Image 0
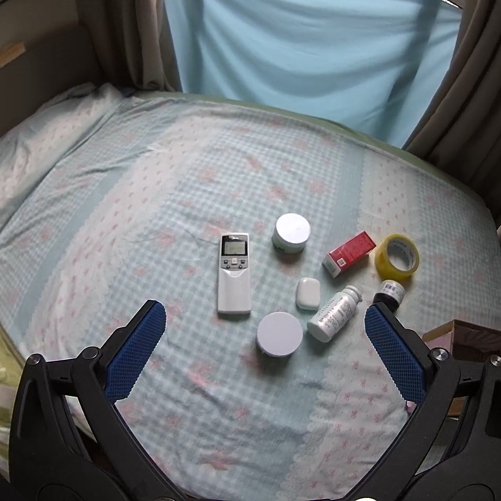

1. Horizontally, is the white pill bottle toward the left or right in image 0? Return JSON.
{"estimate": "right"}
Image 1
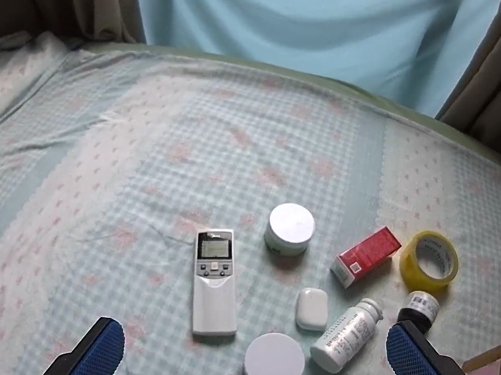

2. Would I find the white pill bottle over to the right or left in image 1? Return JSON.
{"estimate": "right"}
